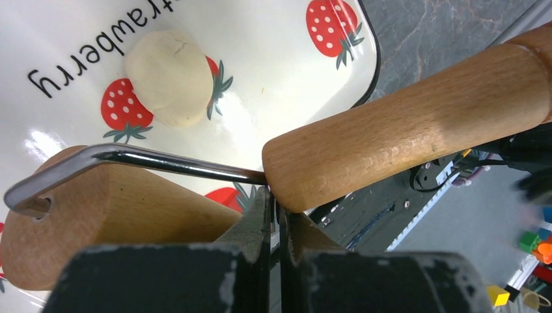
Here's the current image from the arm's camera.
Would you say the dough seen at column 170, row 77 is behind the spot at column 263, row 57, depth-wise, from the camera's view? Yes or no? no
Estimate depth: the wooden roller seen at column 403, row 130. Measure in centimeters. Close to 8.6 cm.
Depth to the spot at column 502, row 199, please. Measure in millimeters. Roughly 502 mm.
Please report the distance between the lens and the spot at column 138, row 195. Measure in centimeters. I'd estimate 8.6 cm.
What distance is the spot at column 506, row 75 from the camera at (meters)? The camera is 0.081 m from the spot at column 506, row 75.
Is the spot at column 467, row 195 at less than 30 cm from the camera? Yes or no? no
